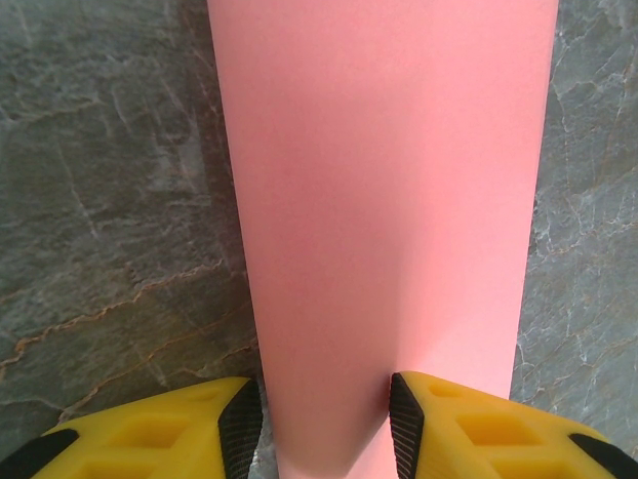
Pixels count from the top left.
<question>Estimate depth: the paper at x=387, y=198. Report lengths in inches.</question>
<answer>Somewhere near 3.3 in.</answer>
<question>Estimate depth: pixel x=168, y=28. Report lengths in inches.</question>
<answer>Somewhere near 2.5 in.</answer>
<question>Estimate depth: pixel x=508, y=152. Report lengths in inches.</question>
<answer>Somewhere near 4.1 in.</answer>
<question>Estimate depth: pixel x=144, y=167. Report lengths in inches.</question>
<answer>Somewhere near 2.7 in.</answer>
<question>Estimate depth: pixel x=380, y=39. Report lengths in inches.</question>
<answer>Somewhere near 3.0 in.</answer>
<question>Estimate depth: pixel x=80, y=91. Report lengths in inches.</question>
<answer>Somewhere near 2.4 in.</answer>
